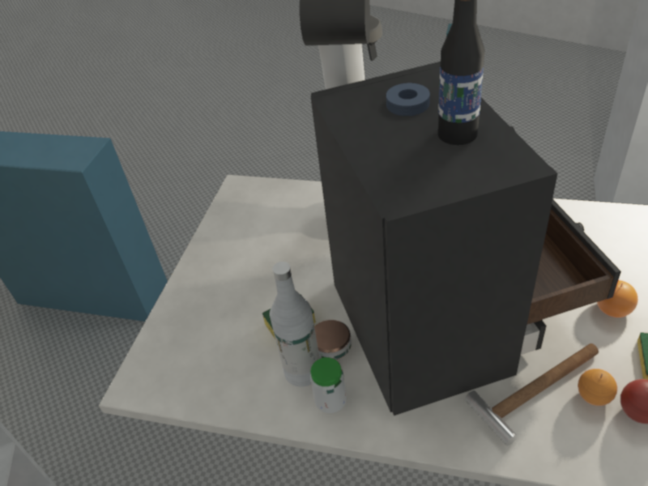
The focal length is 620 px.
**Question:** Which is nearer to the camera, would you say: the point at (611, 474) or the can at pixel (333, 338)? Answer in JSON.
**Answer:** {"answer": "point at (611, 474)"}

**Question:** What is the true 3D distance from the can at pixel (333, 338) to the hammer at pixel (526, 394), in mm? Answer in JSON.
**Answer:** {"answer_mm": 382}

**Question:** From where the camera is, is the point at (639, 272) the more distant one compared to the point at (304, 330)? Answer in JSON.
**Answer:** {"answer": true}

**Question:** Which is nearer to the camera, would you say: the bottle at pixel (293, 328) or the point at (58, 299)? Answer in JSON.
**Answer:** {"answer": "bottle at pixel (293, 328)"}

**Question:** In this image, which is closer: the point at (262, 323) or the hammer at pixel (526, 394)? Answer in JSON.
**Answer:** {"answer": "hammer at pixel (526, 394)"}

